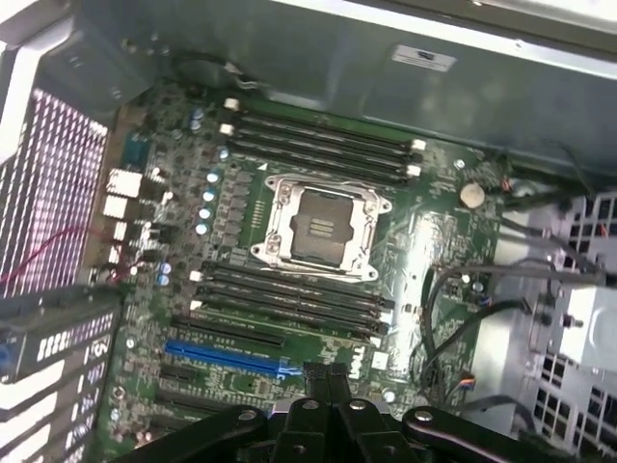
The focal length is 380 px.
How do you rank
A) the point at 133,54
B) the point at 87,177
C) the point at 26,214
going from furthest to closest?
1. the point at 87,177
2. the point at 133,54
3. the point at 26,214

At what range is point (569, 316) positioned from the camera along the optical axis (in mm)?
232

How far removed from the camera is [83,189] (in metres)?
0.25

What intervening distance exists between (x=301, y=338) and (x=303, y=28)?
0.723 ft

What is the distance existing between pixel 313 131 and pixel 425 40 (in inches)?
5.50

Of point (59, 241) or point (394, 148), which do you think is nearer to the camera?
point (59, 241)

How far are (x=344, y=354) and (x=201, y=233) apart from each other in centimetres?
15.1

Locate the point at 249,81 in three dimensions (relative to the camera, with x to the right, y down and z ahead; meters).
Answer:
(-0.044, -0.117, 0.286)

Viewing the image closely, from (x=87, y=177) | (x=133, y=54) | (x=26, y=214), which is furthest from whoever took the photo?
(x=87, y=177)

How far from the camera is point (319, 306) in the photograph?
1.003 ft

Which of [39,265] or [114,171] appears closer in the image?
[39,265]

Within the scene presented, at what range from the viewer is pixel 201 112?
0.30 metres

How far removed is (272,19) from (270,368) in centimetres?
24.0

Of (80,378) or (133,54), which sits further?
(80,378)

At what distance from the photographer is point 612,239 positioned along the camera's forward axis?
0.924ft

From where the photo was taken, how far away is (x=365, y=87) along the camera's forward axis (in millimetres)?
252

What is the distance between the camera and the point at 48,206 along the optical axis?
8.70 inches

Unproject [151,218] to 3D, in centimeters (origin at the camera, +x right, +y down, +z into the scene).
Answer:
(-12.6, -1.4, 30.5)

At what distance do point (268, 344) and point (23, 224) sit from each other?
0.18 metres

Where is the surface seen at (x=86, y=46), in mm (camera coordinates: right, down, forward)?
(-111, -95, 189)

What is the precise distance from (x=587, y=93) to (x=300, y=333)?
0.24 meters

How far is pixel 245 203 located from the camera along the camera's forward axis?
0.31 metres

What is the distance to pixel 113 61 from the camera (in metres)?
0.21
